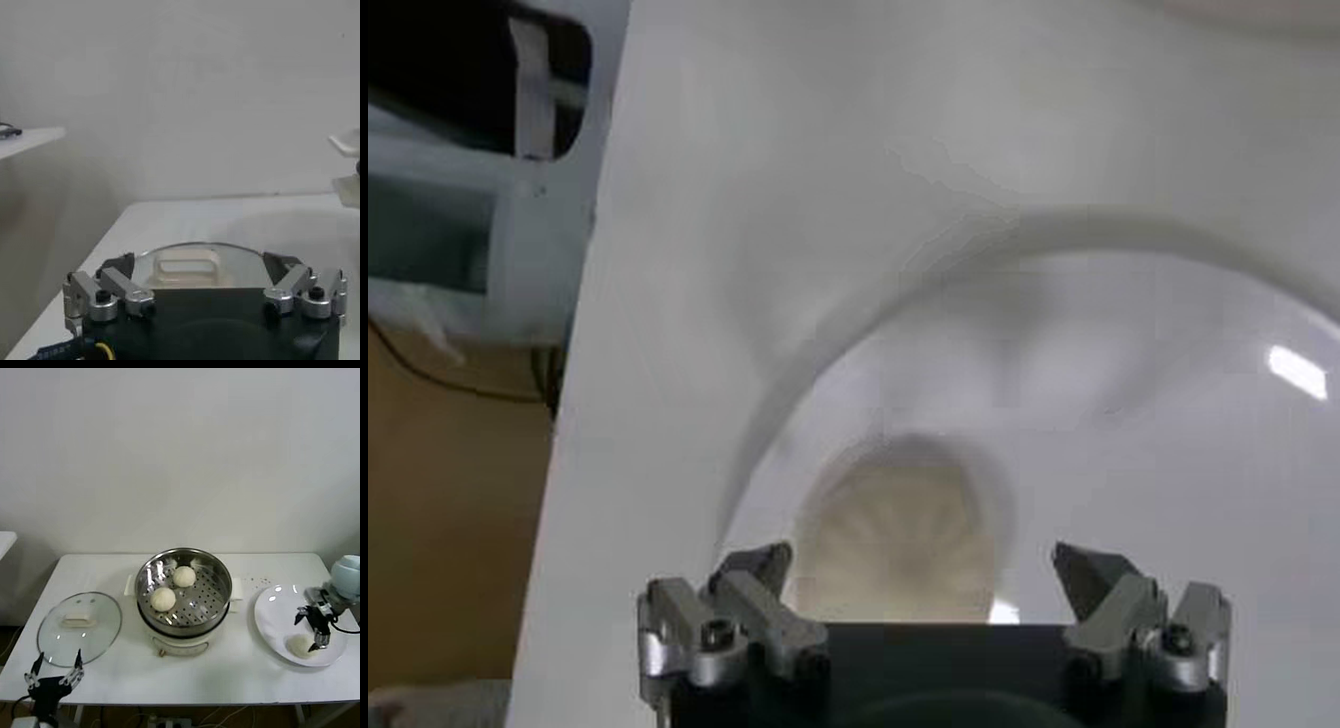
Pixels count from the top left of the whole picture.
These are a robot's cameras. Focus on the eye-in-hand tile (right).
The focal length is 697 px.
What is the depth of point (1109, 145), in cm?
30.7
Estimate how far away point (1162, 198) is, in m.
0.306
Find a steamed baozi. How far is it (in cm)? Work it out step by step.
Position in the image: (899, 527)
Opposite edges: (795, 528), (995, 528)
Size in pixels = 995 - 795 = 200 px
Real size ≈ 8.4 cm
Depth = focal length × real size / size in pixels = 697 × 8.4 / 200 = 29.3 cm
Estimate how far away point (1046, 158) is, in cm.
30.7
